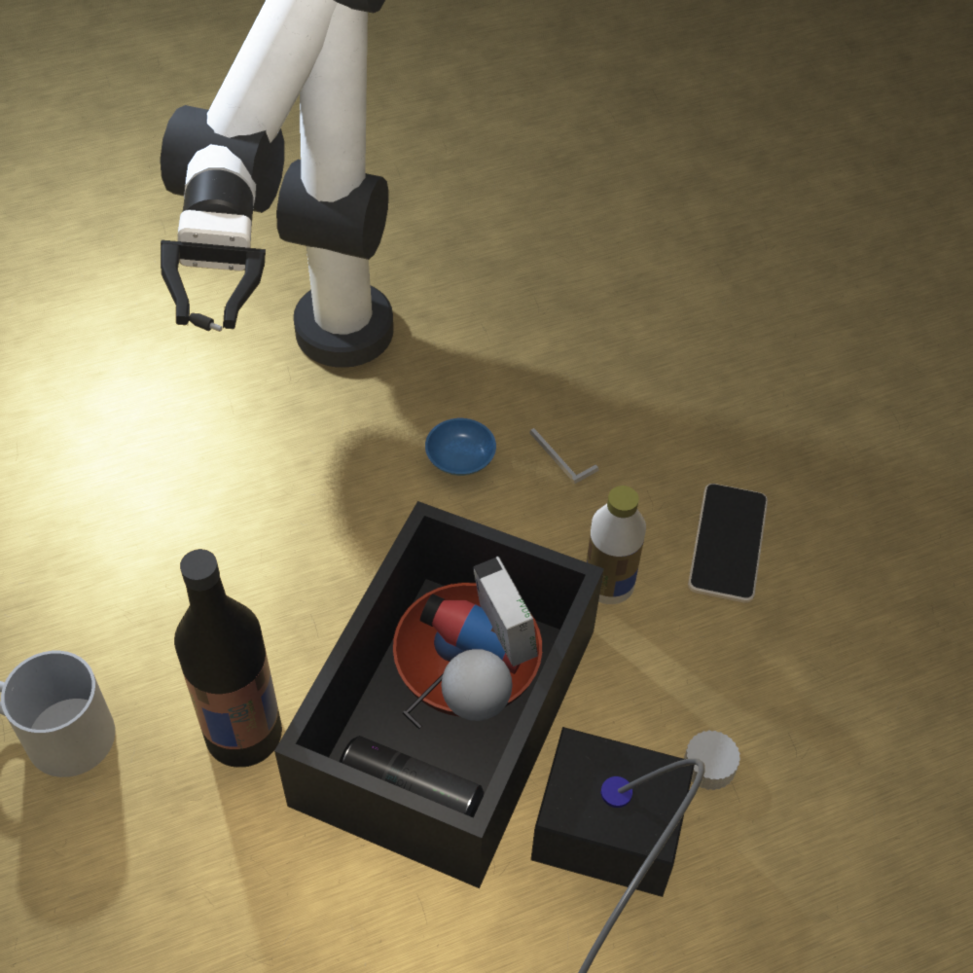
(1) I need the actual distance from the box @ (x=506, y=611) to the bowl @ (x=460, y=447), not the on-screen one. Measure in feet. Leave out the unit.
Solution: 1.1
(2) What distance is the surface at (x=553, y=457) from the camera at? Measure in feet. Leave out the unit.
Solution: 5.1
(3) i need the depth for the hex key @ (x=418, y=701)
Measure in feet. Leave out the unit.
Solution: 4.3
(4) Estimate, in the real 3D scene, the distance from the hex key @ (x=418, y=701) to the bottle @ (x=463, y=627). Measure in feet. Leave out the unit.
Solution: 0.3
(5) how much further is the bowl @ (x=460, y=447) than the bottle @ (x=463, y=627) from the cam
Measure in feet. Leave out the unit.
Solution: 0.8
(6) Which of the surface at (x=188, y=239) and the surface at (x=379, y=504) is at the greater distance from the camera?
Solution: surface at (x=379, y=504)
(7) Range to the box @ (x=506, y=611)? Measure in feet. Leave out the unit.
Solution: 4.2
